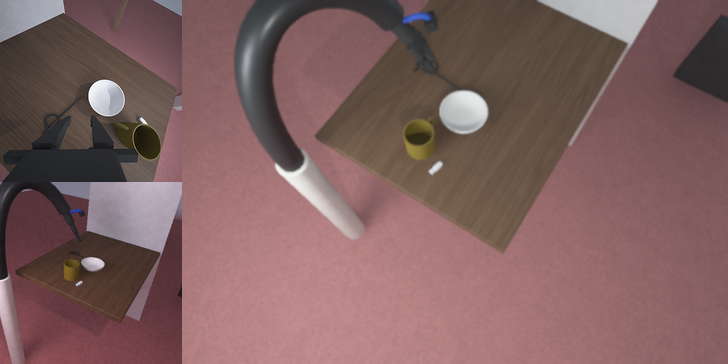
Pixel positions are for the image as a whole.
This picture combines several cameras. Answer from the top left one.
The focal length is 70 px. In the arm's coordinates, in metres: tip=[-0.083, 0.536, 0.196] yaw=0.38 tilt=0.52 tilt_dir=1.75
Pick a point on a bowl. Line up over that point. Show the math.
Bowl: at (106, 98)
Where the gripper would land: (80, 117)
Gap right in the picture ~ 0.103 m
Gap up in the picture ~ 0.076 m
Picture right, in the arm's axes = (cos(yaw), sin(yaw)) = (cos(0.38), sin(0.38)) = (0.929, 0.371)
Picture up, in the arm's axes = (-sin(yaw), cos(yaw)) = (-0.371, 0.929)
Move = gap right * picture right + gap up * picture up = 0.103 * (0.929, 0.371) + 0.076 * (-0.371, 0.929) = (0.067, 0.109) m
New position = tip + move = (-0.083, 0.536) + (0.067, 0.109) = (-0.016, 0.645) m
Length of the move = sqrt(0.067**2 + 0.109**2) = 0.128 m
Lined up before the move (within 0.02 m)? 0.128 >= 0.02, so no
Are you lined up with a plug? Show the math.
Plug: at (142, 120)
Where the gripper would land: (80, 117)
Gap right in the picture ~ 0.238 m
Gap up in the picture ~ -0.011 m
Picture right, in the arm's axes = (cos(yaw), sin(yaw)) = (cos(0.38), sin(0.38)) = (0.929, 0.371)
Picture up, in the arm's axes = (-sin(yaw), cos(yaw)) = (-0.371, 0.929)
Move = gap right * picture right + gap up * picture up = 0.238 * (0.929, 0.371) + (-0.011) * (-0.371, 0.929) = (0.225, 0.078) m
New position = tip + move = (-0.083, 0.536) + (0.225, 0.078) = (0.142, 0.614) m
Length of the move = sqrt(0.225**2 + 0.078**2) = 0.238 m
Lined up (within 0.02 m)? 0.238 >= 0.02, so no
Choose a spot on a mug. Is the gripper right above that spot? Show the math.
Mug: at (141, 139)
Where the gripper would land: (80, 117)
Gap right in the picture ~ 0.211 m
Gap up in the picture ~ -0.068 m
Picture right, in the arm's axes = (cos(yaw), sin(yaw)) = (cos(0.38), sin(0.38)) = (0.929, 0.371)
Picture up, in the arm's axes = (-sin(yaw), cos(yaw)) = (-0.371, 0.929)
Move = gap right * picture right + gap up * picture up = 0.211 * (0.929, 0.371) + (-0.068) * (-0.371, 0.929) = (0.221, 0.015) m
New position = tip + move = (-0.083, 0.536) + (0.221, 0.015) = (0.138, 0.551) m
Length of the move = sqrt(0.221**2 + 0.015**2) = 0.222 m
Lined up (within 0.02 m)? 0.222 >= 0.02, so no
